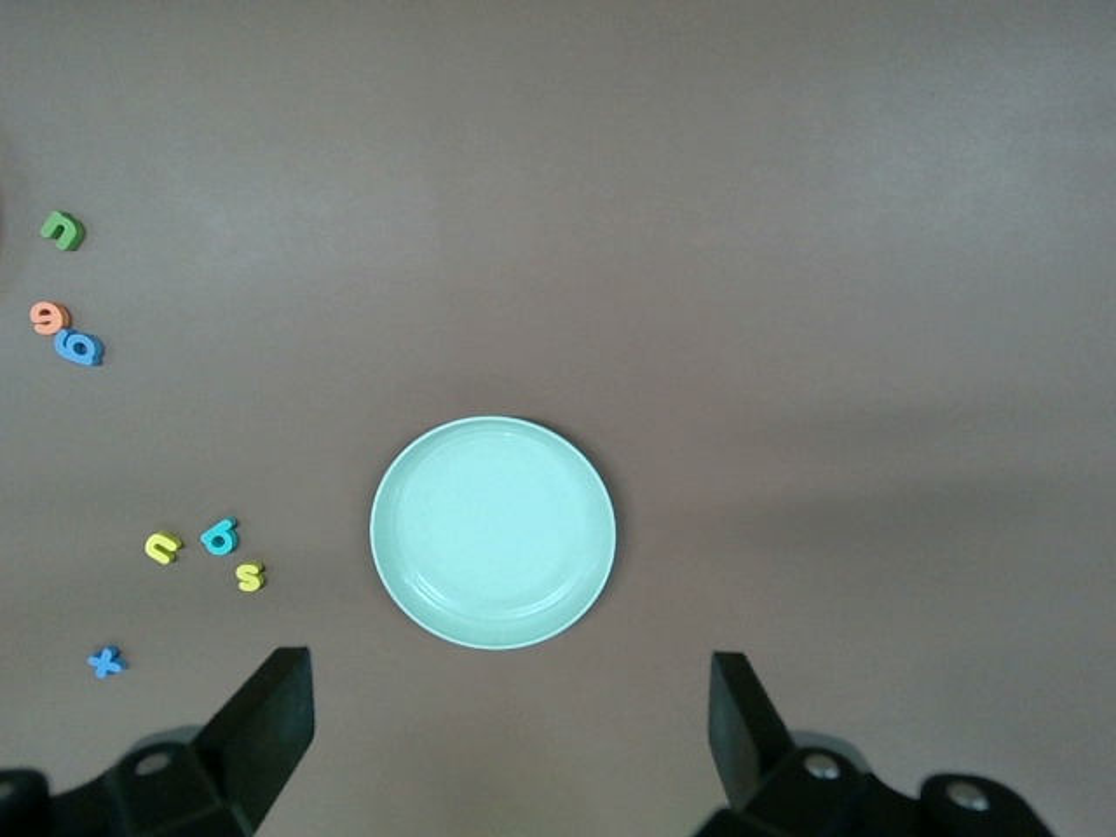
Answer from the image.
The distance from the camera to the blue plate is 564 mm.
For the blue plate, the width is 199 mm.
